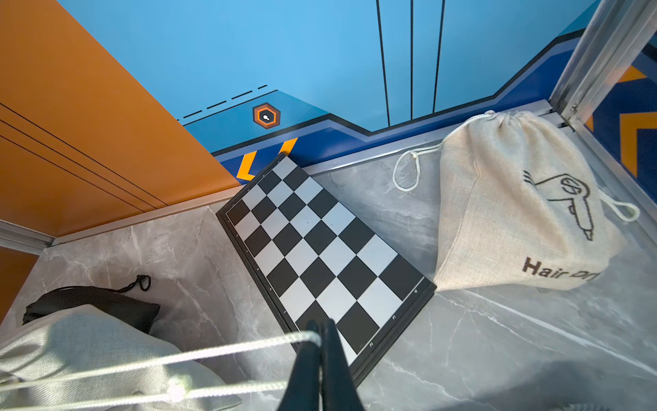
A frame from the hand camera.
- I need the width of the chessboard. Measure in cm. Tell me briefly.
- roughly 16 cm
- How far away from the viewer does the cream drawstring bag sit? Measure in cm. Answer in a sentence.
- It's roughly 22 cm from the lens.
- The chessboard at (325, 269) from the cream drawstring bag at (525, 228), distance? Measure in cm. Tell me briefly.
- ~21 cm
- Checking: how far is the chessboard from my camera right now? Measure in cm. Answer in a sentence.
- The depth is 30 cm.
- Give the true size of the chessboard along its longest axis. Measure in cm. Tell me briefly.
- 32 cm or so.
